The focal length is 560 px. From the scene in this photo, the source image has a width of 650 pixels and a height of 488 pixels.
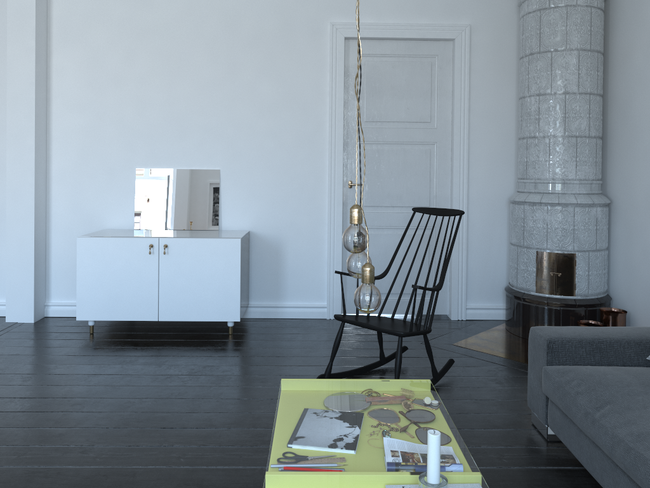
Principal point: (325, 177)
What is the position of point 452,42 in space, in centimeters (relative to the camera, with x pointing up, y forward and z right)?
(114, 474, 108)

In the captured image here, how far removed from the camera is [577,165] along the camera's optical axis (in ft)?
13.3

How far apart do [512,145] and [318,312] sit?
84.5 inches

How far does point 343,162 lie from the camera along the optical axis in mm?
4656

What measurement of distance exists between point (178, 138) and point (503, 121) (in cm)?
273

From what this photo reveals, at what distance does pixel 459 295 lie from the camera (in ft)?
15.4

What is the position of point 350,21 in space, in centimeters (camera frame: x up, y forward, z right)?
(130, 467, 21)

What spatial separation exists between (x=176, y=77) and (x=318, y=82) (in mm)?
1178

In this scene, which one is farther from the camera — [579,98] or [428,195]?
[428,195]

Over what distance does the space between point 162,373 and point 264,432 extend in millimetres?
1025

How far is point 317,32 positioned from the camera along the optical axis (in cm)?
467

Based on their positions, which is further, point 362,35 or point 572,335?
point 362,35

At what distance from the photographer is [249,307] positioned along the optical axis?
4677 mm

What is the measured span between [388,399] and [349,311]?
567cm

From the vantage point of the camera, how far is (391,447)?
9.54 m

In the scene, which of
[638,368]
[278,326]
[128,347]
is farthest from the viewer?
[278,326]

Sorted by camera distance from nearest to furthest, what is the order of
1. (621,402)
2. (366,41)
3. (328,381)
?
(621,402) → (366,41) → (328,381)

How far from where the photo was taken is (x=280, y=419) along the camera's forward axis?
8.74 metres

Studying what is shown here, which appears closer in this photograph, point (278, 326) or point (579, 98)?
point (579, 98)

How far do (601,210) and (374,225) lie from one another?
1.74 m

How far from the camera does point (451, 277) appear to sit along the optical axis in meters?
4.72

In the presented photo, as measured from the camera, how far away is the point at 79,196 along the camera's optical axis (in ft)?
15.3

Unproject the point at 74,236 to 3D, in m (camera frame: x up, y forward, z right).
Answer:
(-0.49, 4.66, -2.09)
